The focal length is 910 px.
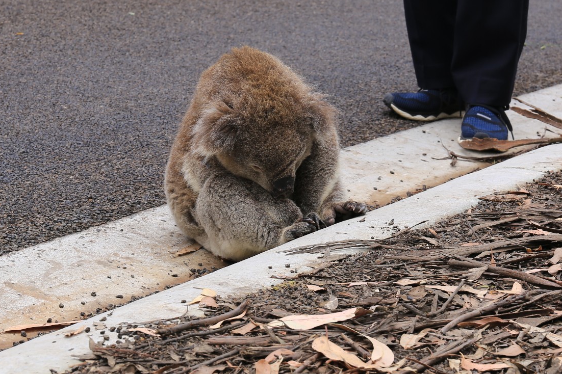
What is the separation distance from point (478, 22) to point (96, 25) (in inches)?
118

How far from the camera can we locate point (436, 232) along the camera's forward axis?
3084mm

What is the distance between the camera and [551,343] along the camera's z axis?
2.36 metres

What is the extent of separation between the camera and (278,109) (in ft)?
10.2

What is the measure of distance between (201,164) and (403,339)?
3.71 feet

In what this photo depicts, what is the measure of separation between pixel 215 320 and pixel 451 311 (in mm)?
645

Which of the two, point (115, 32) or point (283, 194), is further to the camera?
point (115, 32)

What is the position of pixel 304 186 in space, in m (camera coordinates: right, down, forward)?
(0.09, 0.00, 3.35)

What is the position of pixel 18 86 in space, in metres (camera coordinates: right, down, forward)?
(-1.45, -0.55, 5.00)

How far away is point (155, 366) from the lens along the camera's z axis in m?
2.27

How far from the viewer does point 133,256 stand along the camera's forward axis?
327 cm

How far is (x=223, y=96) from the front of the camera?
3.17m

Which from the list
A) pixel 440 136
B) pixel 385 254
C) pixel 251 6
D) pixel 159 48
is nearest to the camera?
pixel 385 254

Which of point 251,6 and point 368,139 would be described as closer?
point 368,139

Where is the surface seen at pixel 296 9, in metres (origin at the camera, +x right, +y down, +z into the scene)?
(0.11, -1.35, 6.87)

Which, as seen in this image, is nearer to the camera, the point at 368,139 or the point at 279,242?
the point at 279,242

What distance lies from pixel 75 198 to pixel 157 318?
51.8 inches

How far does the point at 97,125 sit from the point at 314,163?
5.24ft

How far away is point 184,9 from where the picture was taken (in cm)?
673

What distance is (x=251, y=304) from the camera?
8.51 ft

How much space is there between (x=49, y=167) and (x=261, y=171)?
128 centimetres

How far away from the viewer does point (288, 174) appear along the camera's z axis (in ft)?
10.4

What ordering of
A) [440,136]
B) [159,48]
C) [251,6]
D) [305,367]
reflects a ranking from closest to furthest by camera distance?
[305,367] < [440,136] < [159,48] < [251,6]
